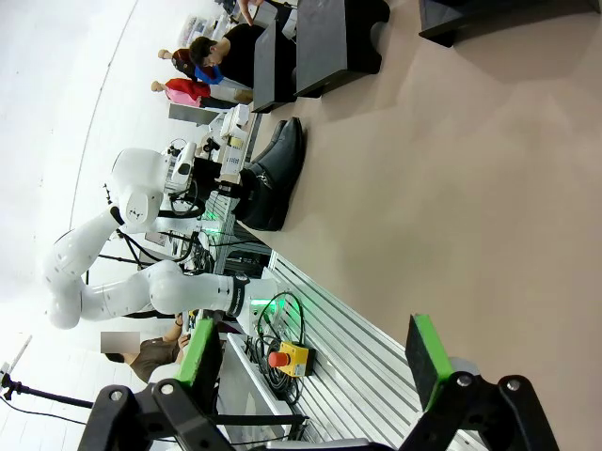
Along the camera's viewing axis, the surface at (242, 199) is 771 millimetres out.
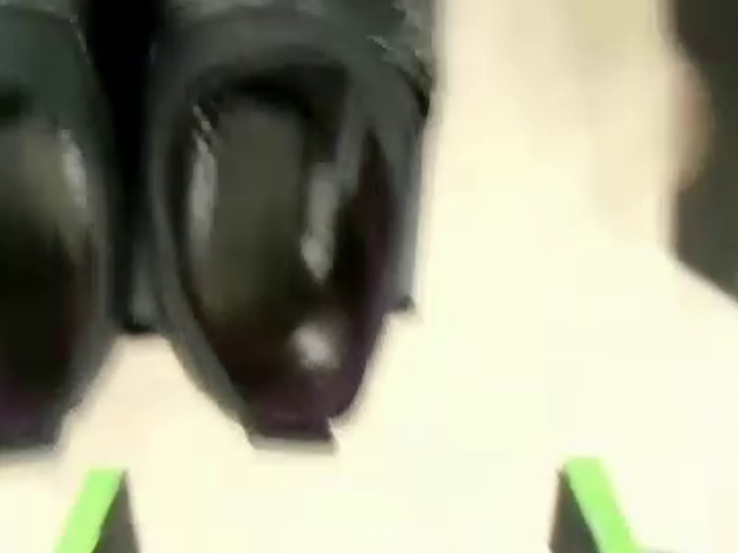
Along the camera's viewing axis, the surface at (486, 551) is 406 millimetres out.
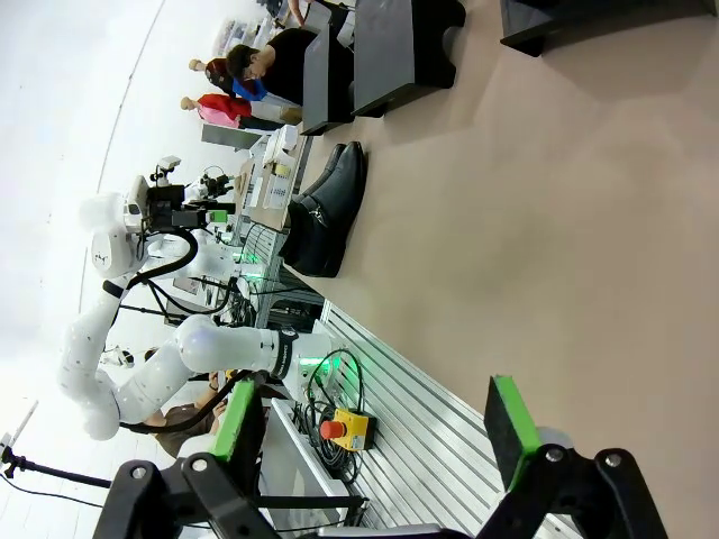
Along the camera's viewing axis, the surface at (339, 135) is 943 millimetres out.
